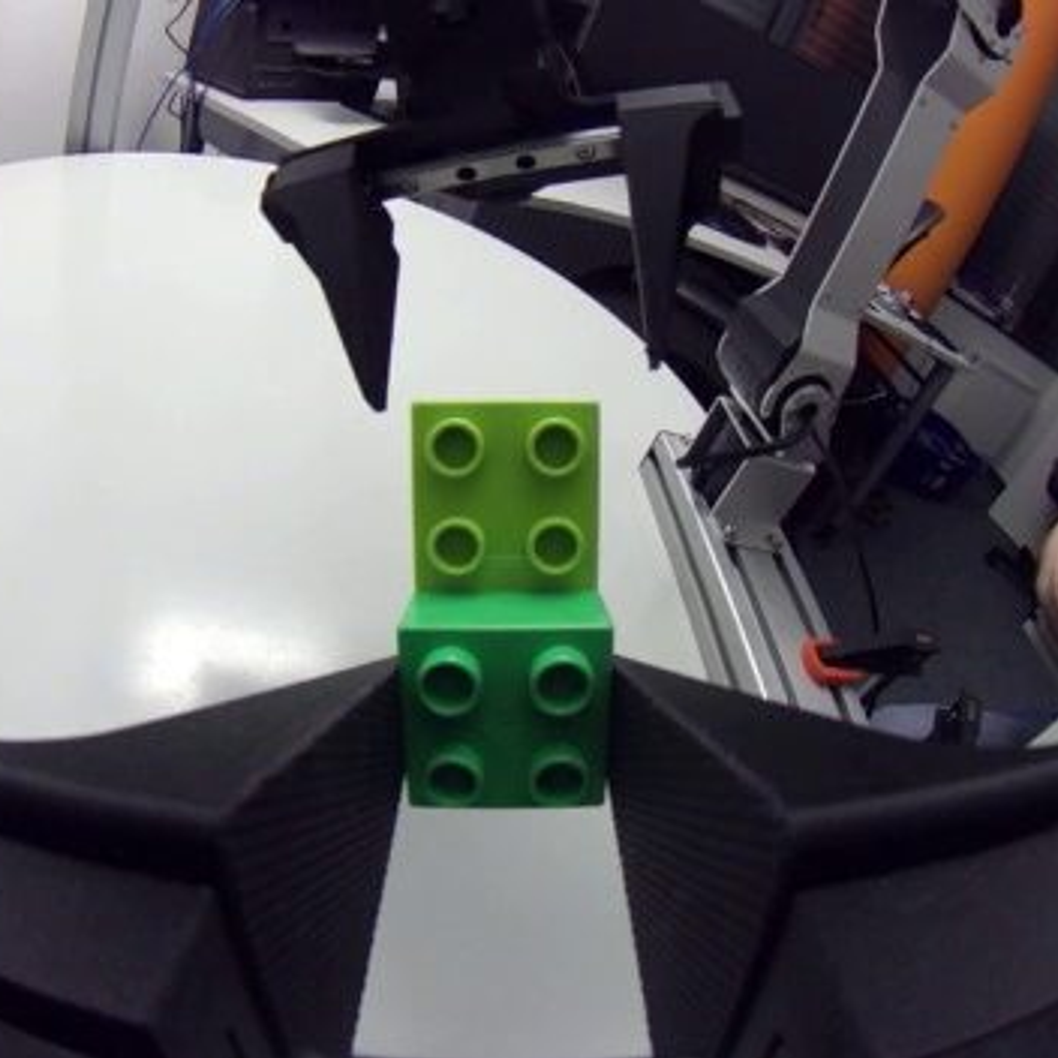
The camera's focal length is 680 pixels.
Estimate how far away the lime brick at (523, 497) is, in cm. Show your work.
Actual span ~ 2.9 cm
Edge pixels: (413, 497), (596, 497)
Span in the image = 596 - 413 = 183 px
Depth = focal length * actual span / span in the image = 680 * 2.9 / 183 = 10.8 cm
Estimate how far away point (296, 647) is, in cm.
30.9
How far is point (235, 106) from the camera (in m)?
1.033
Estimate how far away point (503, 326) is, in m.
0.639
